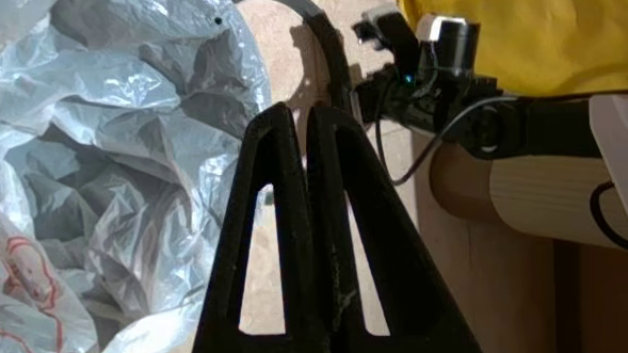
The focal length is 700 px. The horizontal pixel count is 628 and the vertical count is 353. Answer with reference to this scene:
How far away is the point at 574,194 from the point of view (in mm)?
898

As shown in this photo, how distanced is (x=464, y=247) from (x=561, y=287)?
0.959 ft

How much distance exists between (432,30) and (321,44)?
7.69 inches

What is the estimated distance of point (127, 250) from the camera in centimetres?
42.4

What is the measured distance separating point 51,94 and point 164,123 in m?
0.080

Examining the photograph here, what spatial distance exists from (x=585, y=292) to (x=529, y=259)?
127 mm

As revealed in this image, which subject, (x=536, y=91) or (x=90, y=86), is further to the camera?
(x=536, y=91)

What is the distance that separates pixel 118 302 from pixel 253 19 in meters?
0.458

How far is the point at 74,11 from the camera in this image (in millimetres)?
421

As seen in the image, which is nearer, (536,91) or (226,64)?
(226,64)

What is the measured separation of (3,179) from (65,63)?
97 millimetres

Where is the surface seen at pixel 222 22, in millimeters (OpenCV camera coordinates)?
(-57, -94, 421)

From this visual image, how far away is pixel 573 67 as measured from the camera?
0.865m

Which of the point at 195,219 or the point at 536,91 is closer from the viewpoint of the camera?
the point at 195,219

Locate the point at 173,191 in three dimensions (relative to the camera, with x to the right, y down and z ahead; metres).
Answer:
(-0.094, 0.010, 0.451)

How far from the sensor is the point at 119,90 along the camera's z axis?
1.533 feet

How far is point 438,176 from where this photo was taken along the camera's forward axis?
40.48 inches

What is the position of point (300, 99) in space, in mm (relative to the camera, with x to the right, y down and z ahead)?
(-20, -93, 840)

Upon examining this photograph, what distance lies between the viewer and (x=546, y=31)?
0.849 metres

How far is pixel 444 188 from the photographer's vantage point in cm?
102.8

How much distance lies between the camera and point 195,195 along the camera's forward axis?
0.442 meters
